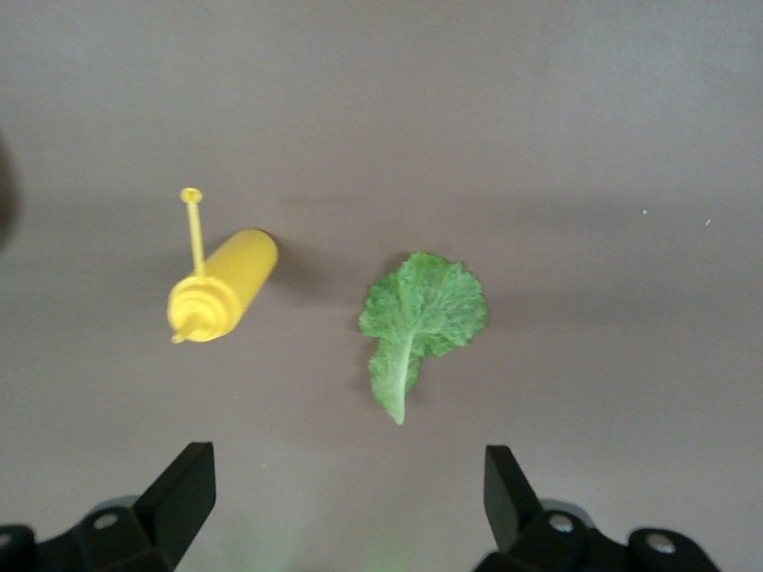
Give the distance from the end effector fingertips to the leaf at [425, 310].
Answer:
Approx. 11.5 in.
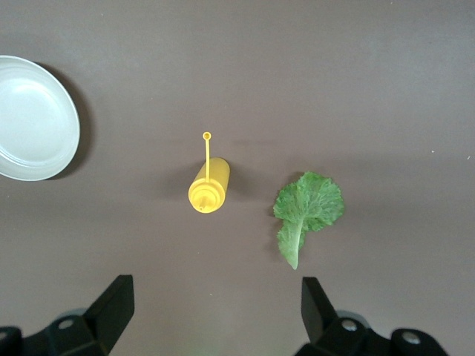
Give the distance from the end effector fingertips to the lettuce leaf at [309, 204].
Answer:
Approx. 14.2 in.
